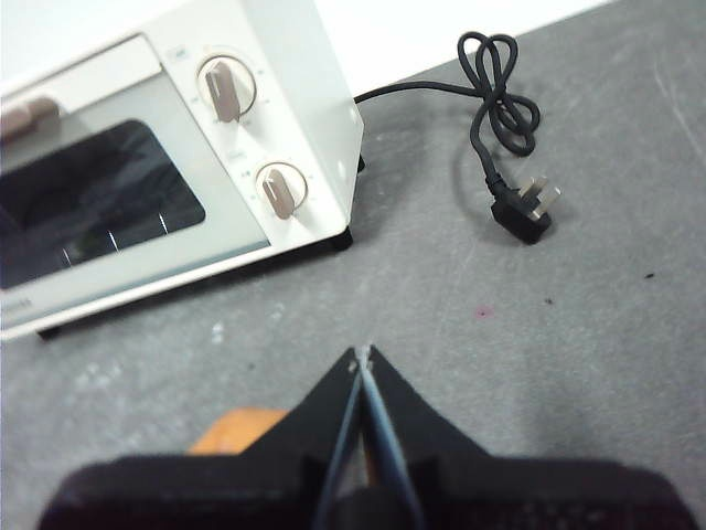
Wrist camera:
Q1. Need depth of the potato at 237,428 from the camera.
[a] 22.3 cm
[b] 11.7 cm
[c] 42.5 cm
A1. a

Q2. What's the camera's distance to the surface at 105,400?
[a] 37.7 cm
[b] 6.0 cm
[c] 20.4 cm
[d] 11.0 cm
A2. a

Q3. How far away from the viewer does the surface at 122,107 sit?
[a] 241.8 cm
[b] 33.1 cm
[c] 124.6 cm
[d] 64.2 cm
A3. b

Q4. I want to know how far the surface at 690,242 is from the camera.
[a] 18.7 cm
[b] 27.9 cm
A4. b

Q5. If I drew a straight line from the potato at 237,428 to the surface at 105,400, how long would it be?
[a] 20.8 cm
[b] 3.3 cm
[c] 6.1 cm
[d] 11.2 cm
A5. a

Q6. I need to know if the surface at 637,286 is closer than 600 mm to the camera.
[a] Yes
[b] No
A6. a

